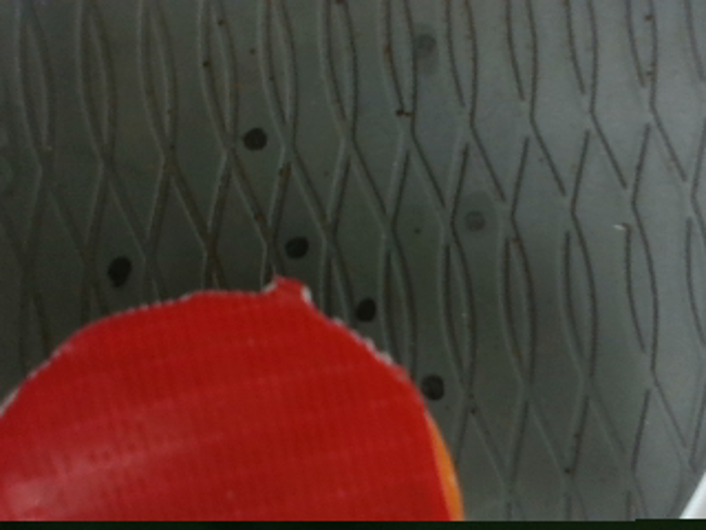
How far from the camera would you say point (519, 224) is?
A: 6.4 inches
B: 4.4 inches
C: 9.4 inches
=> B
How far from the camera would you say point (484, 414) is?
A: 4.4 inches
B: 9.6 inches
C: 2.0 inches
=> A
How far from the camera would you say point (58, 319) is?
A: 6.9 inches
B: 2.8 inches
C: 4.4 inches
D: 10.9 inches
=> C
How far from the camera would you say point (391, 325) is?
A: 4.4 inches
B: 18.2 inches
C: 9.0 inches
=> A
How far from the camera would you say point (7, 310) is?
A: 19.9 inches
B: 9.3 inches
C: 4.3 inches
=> C
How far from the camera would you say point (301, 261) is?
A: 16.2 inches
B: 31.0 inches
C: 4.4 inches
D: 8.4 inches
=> C
